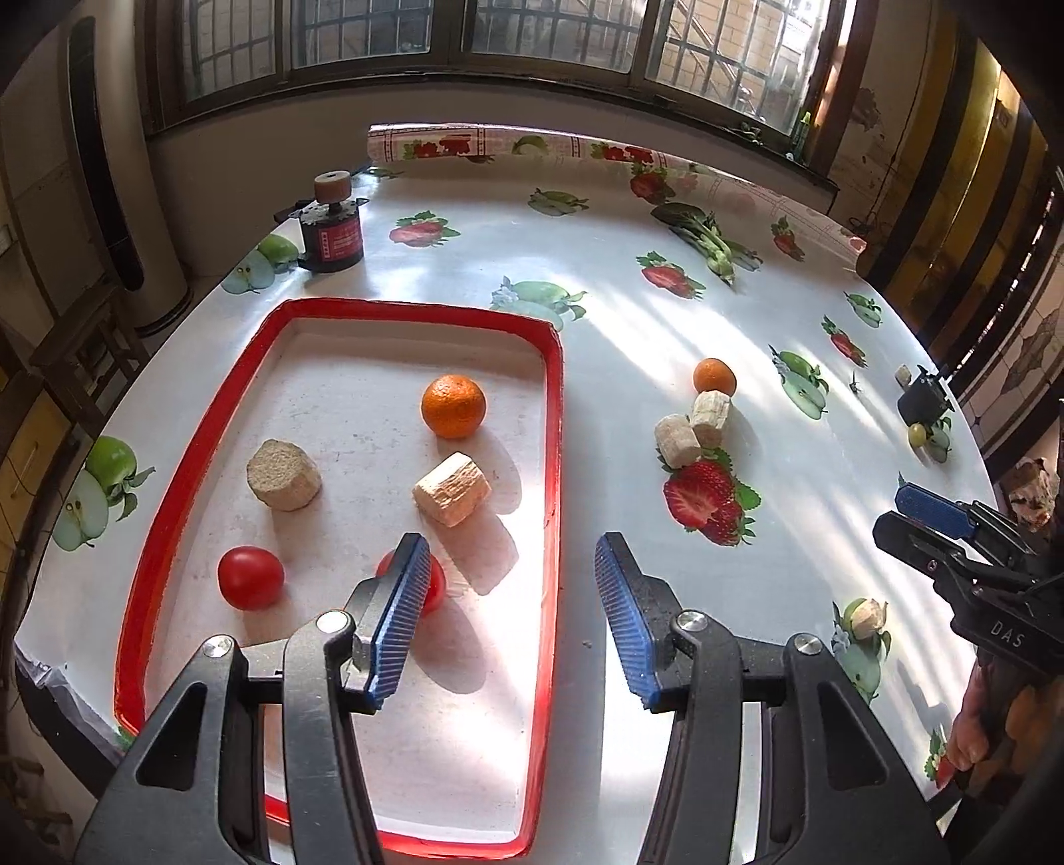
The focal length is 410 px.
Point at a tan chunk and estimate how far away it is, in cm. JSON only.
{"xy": [449, 494], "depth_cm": 19.0}
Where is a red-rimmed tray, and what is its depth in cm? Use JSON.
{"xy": [341, 361], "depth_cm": 26.6}
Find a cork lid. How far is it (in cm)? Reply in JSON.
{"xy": [334, 184], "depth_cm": 27.7}
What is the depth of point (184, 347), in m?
0.243
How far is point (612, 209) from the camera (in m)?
0.487
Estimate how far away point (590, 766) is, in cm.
14.2
